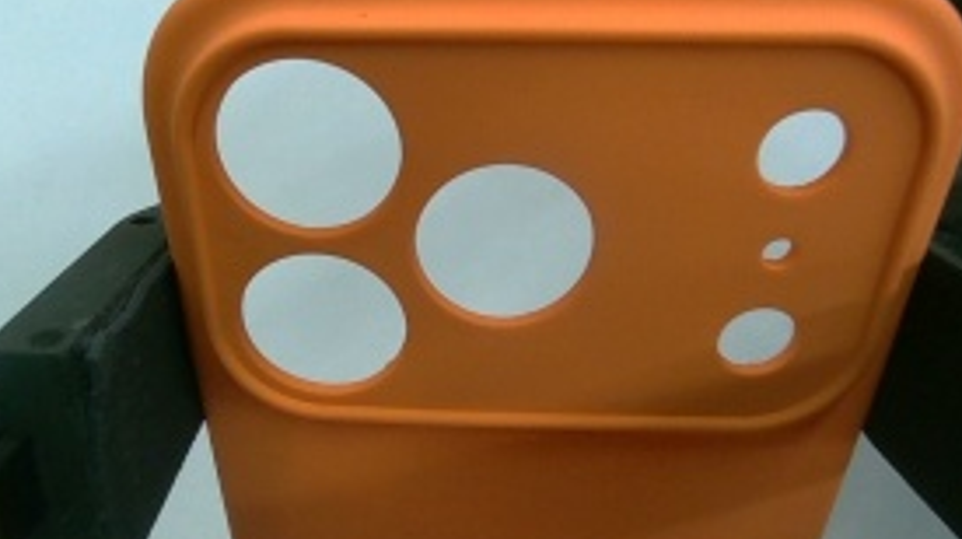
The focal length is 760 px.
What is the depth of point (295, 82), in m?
0.312
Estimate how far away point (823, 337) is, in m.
0.079
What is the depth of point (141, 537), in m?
0.077
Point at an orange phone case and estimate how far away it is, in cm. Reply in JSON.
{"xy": [564, 484], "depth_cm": 8.9}
